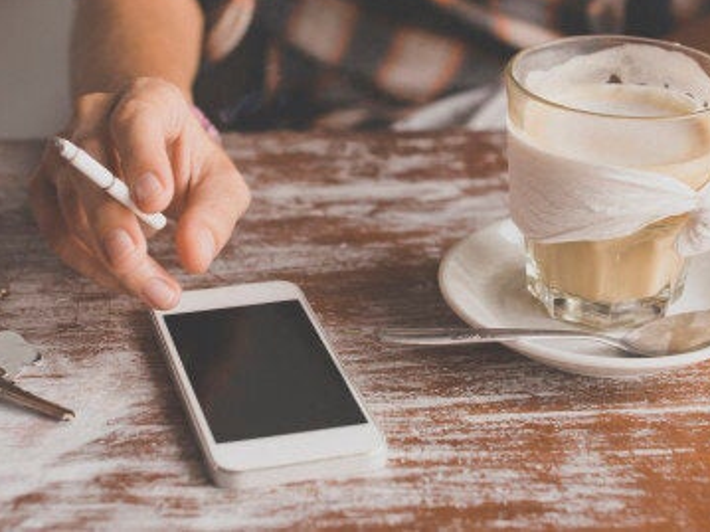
Query: Set the gripper width for the white smartphone: how wide is it (cm)?
Result: 6.0 cm
Query: Find the depth of the glass cup. Use cm.
Result: 70.0 cm
Query: Give me the direct distance from the glass cup near (618, 141) to the metal spoon near (627, 341). Use cm.
Result: 7.6 cm
